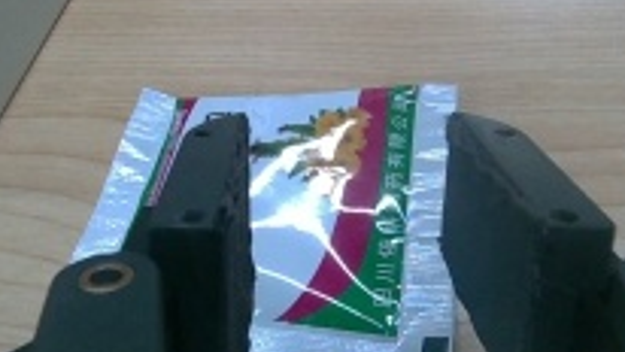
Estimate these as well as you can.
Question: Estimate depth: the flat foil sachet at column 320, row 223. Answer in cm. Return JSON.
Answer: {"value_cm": 14.3}

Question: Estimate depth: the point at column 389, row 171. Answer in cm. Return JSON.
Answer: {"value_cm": 14.6}

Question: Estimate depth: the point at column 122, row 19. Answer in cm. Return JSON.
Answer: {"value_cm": 20.7}

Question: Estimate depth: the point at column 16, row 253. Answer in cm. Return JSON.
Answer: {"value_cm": 16.4}

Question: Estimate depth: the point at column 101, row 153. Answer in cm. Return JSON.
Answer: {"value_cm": 17.7}

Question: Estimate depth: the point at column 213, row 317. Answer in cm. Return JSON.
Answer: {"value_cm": 7.2}

